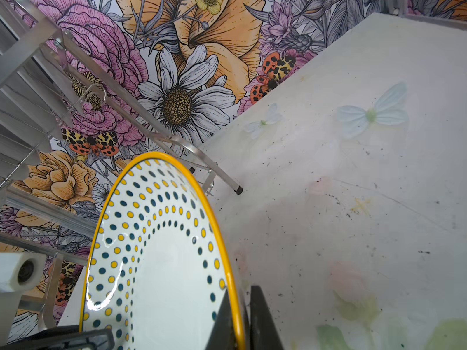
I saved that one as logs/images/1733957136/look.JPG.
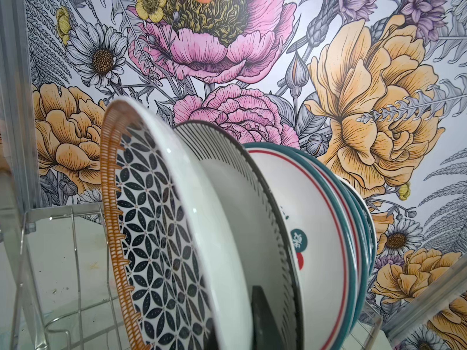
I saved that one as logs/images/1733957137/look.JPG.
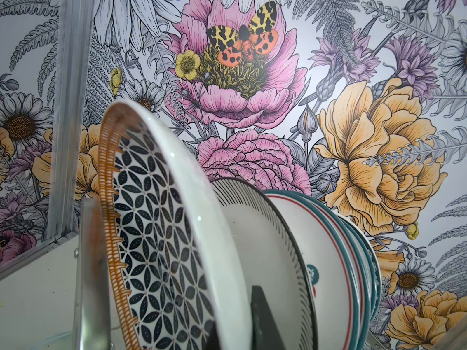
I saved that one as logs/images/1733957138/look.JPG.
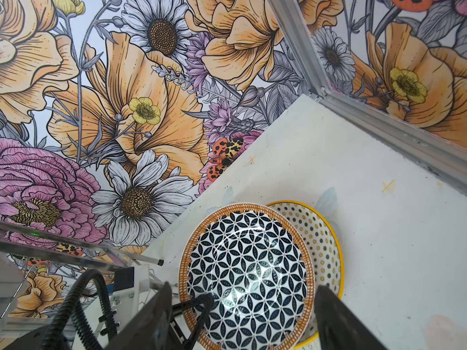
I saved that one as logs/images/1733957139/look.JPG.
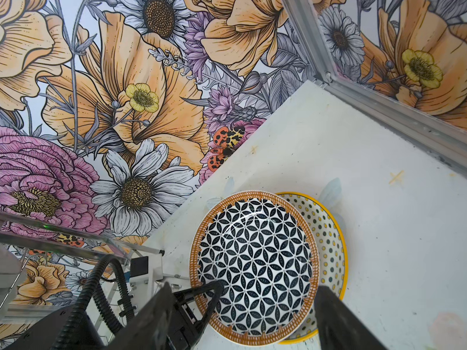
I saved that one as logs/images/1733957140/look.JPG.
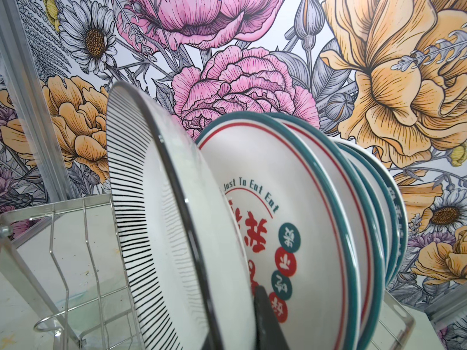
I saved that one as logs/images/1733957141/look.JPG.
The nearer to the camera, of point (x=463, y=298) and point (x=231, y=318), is point (x=231, y=318).
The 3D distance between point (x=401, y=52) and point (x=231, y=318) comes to 45.1 cm.
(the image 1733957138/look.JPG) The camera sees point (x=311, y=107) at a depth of 45.9 cm.
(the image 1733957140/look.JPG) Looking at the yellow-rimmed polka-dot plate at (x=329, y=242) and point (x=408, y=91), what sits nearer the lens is the yellow-rimmed polka-dot plate at (x=329, y=242).
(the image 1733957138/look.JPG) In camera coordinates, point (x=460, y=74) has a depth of 39.6 cm.
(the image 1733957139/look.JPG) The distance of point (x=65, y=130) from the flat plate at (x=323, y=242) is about 54.5 cm.
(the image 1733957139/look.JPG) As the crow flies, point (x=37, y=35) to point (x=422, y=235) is 64.3 cm.
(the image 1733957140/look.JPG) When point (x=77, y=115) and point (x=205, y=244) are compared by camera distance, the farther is point (x=77, y=115).
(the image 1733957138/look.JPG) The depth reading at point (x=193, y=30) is 46.4 cm.
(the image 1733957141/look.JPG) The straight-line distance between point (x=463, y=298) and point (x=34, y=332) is 102.0 cm.
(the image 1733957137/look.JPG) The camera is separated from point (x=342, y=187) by 15.1 cm.
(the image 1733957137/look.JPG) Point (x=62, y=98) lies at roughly 48.5 cm from the camera.
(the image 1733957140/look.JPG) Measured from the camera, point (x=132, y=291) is 28.9 cm away.
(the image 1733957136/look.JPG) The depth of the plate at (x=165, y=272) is 15.4 cm.
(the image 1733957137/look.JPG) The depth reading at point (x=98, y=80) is 46.3 cm.
